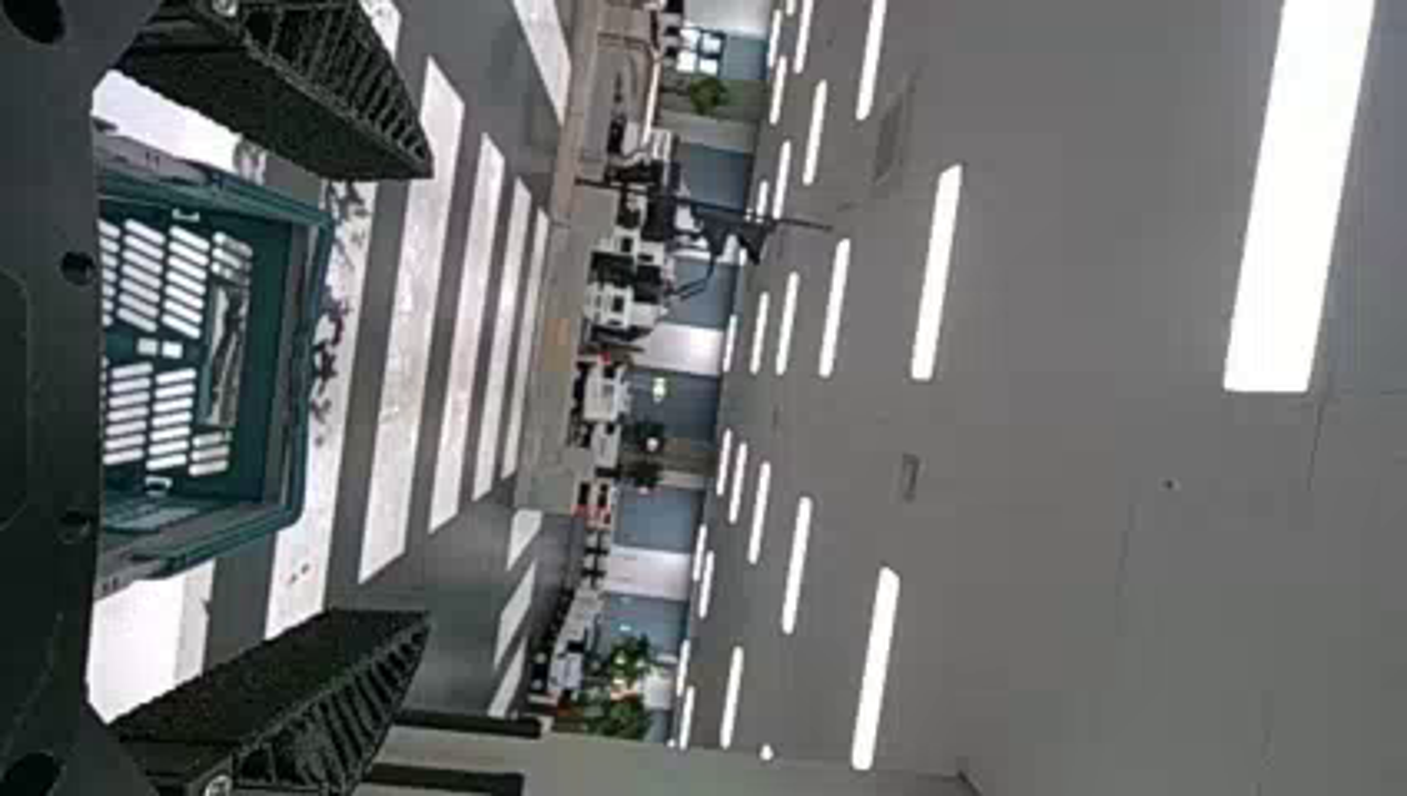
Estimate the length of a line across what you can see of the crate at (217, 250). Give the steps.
Actual size ~ 19.9 cm
Opposite edges: (213, 169), (216, 554)
Size in pixels = sqrt((216 - 213)**2 + (554 - 169)**2) = 385 px
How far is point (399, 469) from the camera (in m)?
3.37
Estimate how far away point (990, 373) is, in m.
3.44
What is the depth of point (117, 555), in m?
0.34
